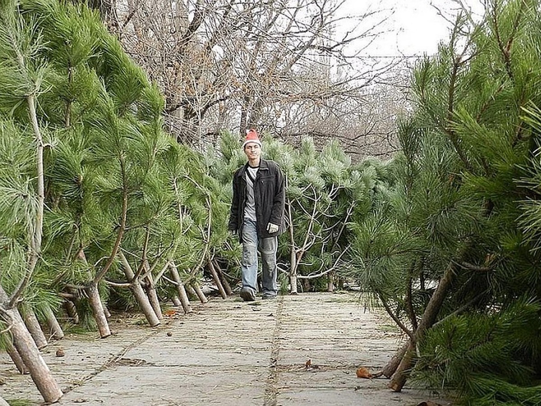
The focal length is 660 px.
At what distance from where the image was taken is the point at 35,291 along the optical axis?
2.68 metres

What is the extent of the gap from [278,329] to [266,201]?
263 cm

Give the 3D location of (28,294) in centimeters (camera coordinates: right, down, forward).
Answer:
(-95, 36, 260)

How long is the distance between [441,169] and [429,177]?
0.15 m

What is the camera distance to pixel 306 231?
8.73 m

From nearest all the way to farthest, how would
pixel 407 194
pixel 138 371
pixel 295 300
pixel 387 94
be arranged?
pixel 407 194
pixel 138 371
pixel 295 300
pixel 387 94

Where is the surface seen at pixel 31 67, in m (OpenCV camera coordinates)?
(-0.93, -0.52, 2.57)

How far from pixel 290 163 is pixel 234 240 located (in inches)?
49.2

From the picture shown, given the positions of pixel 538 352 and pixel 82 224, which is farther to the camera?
pixel 82 224

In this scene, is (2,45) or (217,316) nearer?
(2,45)

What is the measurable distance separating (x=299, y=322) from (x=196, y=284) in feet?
6.81

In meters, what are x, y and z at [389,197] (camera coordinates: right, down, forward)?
(0.58, -0.03, 3.25)

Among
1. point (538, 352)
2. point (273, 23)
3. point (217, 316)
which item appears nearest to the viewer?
point (538, 352)

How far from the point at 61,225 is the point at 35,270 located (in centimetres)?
56

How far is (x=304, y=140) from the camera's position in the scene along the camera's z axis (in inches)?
376

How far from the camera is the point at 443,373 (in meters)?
2.19

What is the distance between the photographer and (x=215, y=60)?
818cm

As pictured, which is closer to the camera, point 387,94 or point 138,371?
point 138,371

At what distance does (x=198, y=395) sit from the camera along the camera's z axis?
8.77ft

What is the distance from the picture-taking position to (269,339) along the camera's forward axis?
428cm

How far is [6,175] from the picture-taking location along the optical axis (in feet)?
7.47

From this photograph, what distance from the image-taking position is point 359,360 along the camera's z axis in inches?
137

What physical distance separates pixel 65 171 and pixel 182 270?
131 inches
